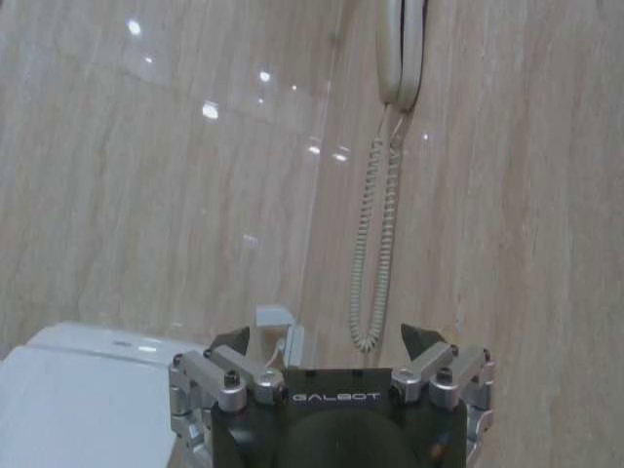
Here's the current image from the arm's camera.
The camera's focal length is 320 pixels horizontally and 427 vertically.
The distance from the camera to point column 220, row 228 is 101.9 centimeters.
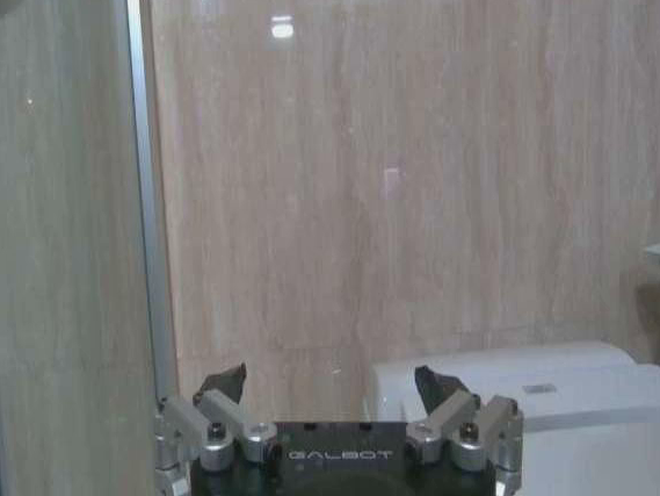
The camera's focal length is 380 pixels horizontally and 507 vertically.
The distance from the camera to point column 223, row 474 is 12.8 centimeters.
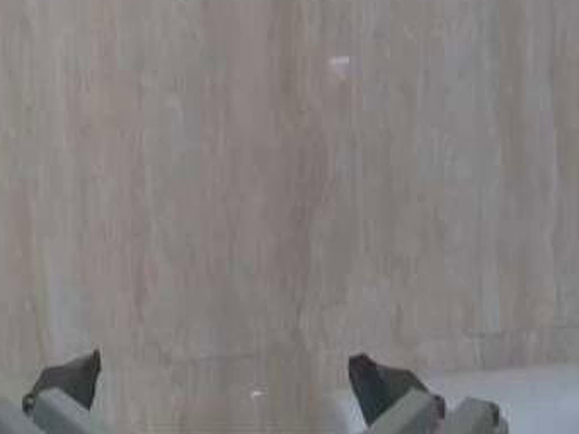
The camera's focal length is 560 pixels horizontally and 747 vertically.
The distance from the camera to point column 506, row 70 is 62.9 centimeters.
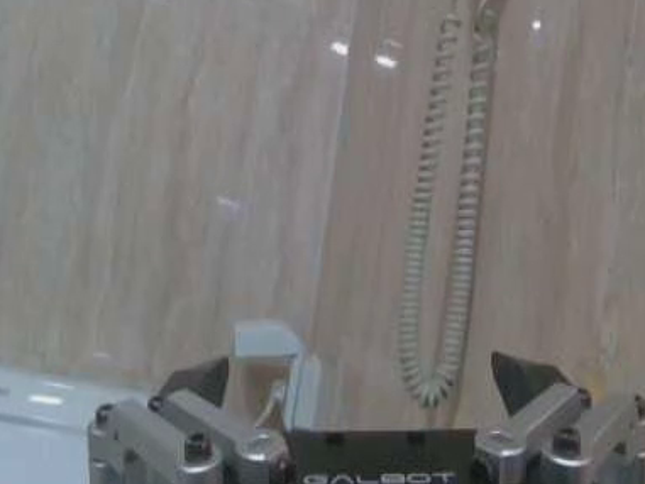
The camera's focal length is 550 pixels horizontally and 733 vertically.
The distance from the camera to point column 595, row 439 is 13.5 centimeters.
